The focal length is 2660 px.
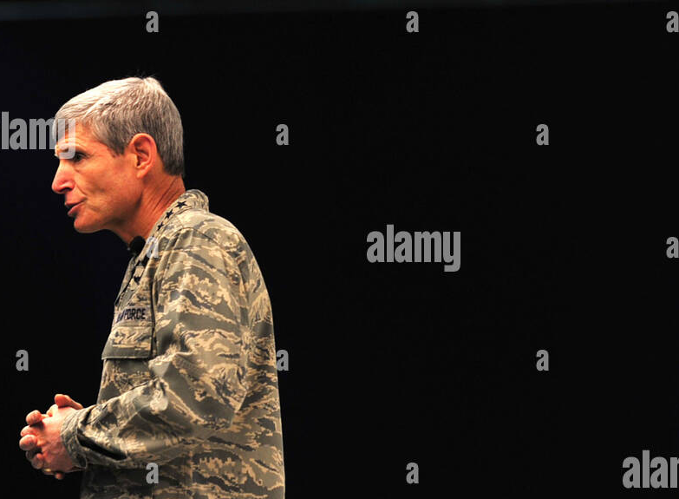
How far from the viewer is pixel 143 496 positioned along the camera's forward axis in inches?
165

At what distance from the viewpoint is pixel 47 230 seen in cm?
859

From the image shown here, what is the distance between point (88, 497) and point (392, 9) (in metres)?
4.14

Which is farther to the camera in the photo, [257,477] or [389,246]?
[389,246]

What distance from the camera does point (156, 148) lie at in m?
4.60

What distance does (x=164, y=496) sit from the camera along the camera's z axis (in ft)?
13.8

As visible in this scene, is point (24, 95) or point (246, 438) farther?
point (24, 95)

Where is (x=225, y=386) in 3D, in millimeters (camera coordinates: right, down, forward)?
(-176, 213, 4141)

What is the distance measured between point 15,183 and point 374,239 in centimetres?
119

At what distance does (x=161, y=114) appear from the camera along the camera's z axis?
182 inches

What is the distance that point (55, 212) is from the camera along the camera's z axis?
856 centimetres

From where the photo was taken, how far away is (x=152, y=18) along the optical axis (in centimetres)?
834

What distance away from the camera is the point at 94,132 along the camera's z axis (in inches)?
178

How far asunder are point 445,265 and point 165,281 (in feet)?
13.5

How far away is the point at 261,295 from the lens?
14.6 feet

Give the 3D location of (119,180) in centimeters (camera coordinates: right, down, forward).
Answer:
(-37, -12, 453)

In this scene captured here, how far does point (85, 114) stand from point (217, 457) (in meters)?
0.66

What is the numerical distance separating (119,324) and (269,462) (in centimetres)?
34

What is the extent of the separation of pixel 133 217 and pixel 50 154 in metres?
4.07

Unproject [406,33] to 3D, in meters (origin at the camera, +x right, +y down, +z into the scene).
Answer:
(0.21, -0.67, 8.27)
